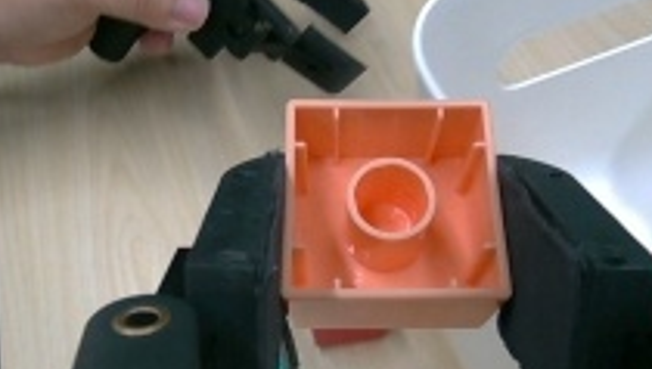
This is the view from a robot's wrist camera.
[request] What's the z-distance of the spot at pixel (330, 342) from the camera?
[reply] 0.29 meters
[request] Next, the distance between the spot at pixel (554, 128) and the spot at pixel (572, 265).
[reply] 0.22 meters
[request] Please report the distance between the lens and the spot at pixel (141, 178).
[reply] 0.36 meters
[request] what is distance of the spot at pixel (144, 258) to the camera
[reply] 0.33 meters
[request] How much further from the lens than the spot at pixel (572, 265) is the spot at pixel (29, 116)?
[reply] 0.32 meters
